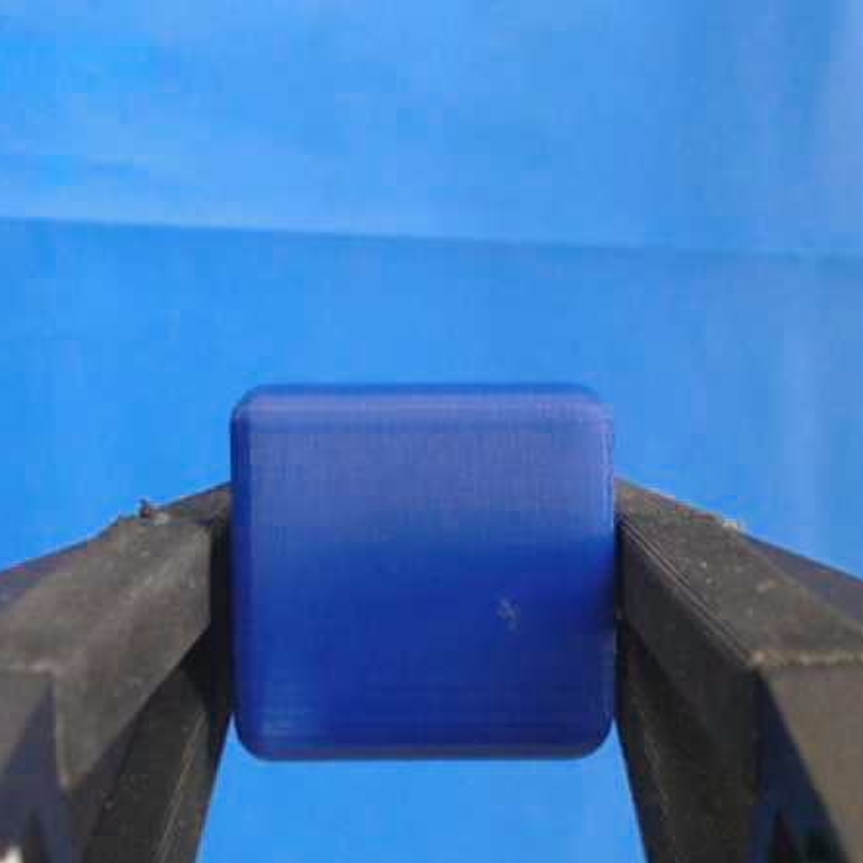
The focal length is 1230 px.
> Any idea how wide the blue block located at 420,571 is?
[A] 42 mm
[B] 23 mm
[A] 42 mm
